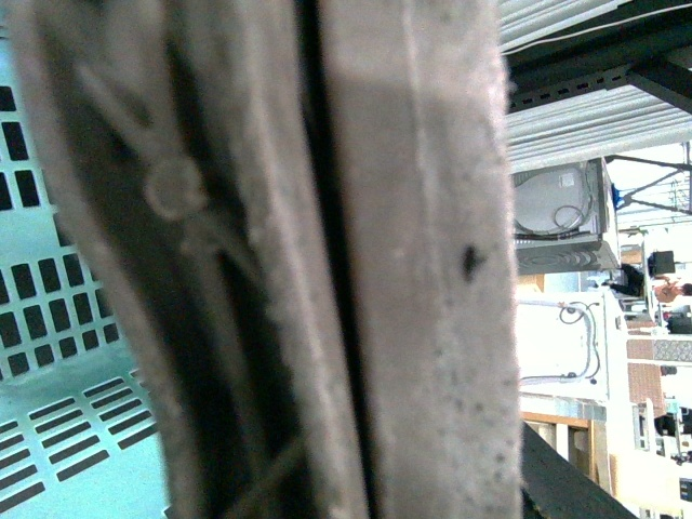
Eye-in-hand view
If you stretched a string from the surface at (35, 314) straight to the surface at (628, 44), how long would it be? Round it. 73cm
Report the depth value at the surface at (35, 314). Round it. 26cm
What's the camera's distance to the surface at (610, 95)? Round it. 67cm
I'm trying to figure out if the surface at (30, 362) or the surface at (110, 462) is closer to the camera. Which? the surface at (110, 462)
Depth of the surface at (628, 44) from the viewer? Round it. 57cm
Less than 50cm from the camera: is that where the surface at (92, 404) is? yep
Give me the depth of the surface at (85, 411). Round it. 26cm
